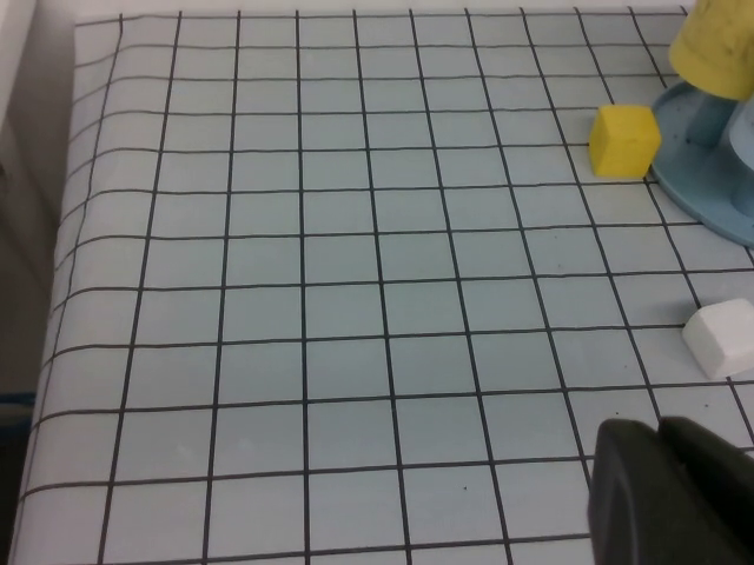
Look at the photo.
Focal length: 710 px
How far are the yellow cube @ (622,139) and the white cube @ (721,339) from each other?
Answer: 172 millimetres
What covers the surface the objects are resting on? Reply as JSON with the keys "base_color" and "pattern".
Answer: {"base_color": "white", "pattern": "black grid lines"}
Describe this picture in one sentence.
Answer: A table with a checked cloth has a yellow block, a white block and a blue and yellow object along its right side, with a dark gripper part in the lower right corner.
The yellow cube @ (622,139) less wide than 30 millimetres? (Y/N)
Answer: N
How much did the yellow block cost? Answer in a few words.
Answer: Can't tell from the photo.
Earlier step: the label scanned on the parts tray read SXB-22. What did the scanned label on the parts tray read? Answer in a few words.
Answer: SXB-22
